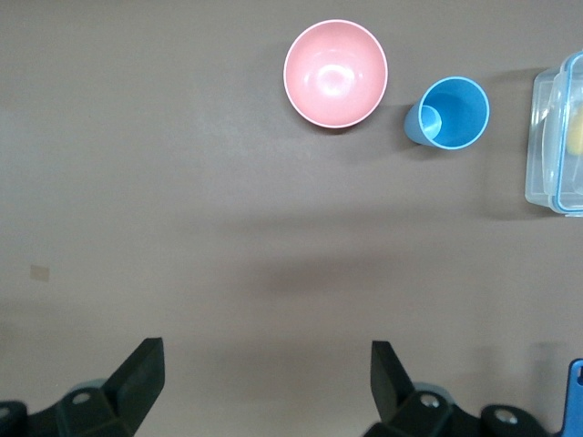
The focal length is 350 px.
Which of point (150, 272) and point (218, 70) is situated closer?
point (218, 70)

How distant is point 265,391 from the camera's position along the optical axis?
0.580m

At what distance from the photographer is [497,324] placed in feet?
1.834

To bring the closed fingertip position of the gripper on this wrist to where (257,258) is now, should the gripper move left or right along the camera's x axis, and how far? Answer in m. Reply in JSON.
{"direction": "left", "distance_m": 0.046}

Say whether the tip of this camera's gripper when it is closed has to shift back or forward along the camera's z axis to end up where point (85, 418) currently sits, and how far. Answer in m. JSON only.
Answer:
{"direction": "back", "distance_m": 0.067}

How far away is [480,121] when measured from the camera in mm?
417

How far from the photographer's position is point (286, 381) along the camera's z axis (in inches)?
22.74

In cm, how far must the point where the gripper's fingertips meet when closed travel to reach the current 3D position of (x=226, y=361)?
45.5

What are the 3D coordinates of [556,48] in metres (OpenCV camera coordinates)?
(0.374, -0.245, 0.499)

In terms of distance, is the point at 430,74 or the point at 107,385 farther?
the point at 430,74

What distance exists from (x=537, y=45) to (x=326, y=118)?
1.056ft

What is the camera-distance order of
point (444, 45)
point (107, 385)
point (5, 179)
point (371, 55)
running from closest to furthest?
point (107, 385), point (371, 55), point (444, 45), point (5, 179)

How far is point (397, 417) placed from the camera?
9.7 cm

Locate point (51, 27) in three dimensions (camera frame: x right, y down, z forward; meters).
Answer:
(-0.349, -0.277, 0.503)

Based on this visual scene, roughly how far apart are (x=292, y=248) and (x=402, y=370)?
0.424 meters

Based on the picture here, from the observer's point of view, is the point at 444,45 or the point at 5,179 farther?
the point at 5,179

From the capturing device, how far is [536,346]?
56.4 cm

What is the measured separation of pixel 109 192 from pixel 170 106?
0.161 m

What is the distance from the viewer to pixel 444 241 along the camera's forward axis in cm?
54.1

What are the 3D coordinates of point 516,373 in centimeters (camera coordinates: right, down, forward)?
(36.4, 25.2, 57.2)

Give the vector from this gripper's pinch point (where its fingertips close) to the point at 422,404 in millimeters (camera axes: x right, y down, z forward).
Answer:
(48, -6, -62)

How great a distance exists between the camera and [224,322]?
22.18 inches

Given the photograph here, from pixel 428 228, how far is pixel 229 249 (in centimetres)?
30.8

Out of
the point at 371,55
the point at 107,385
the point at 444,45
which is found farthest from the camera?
the point at 444,45

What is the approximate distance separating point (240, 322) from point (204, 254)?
0.124m

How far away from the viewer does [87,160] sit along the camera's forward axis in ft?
1.737

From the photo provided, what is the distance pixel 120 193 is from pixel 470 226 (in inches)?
21.15
